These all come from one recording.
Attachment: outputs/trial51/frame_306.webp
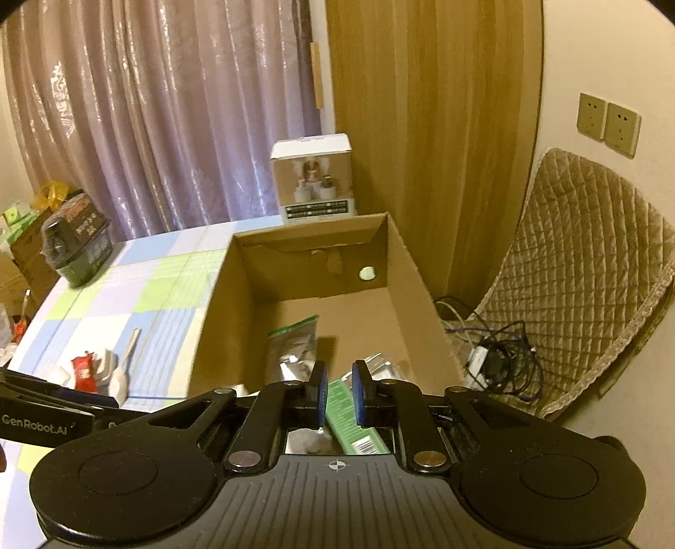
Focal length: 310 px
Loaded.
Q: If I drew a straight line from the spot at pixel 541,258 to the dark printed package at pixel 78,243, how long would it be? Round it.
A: 103cm
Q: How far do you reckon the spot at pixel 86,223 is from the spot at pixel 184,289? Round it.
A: 34cm
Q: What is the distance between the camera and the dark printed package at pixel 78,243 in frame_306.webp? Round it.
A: 52cm
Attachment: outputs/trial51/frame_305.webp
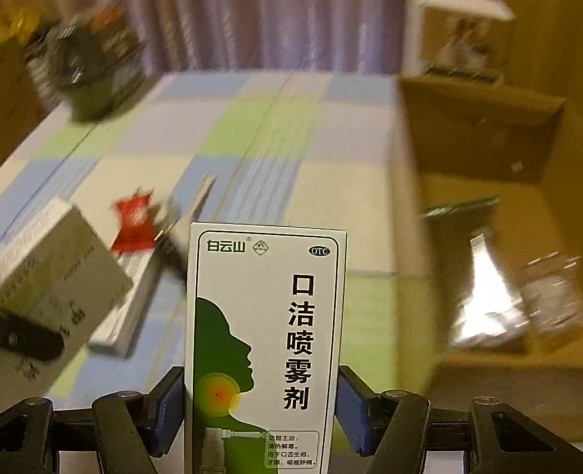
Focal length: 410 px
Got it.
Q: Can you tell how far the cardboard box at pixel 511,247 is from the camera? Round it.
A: 41cm
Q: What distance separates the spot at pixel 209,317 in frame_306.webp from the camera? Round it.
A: 30cm
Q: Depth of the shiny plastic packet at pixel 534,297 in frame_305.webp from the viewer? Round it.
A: 34cm
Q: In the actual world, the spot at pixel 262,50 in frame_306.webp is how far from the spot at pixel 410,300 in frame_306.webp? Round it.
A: 133cm
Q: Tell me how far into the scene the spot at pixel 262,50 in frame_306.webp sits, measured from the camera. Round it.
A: 105cm
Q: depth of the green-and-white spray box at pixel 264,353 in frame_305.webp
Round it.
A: 13cm
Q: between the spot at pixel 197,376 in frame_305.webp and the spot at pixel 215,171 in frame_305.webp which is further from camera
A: the spot at pixel 215,171 in frame_305.webp
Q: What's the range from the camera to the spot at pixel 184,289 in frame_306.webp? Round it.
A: 53cm
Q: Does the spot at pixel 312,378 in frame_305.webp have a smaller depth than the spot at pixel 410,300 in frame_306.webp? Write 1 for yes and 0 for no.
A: 1
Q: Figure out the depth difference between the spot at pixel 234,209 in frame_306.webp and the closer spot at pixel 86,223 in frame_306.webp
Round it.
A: 103cm
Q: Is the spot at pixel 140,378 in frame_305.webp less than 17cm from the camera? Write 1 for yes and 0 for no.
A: 0
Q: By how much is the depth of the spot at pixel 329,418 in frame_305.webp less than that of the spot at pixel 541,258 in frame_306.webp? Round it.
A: 47cm
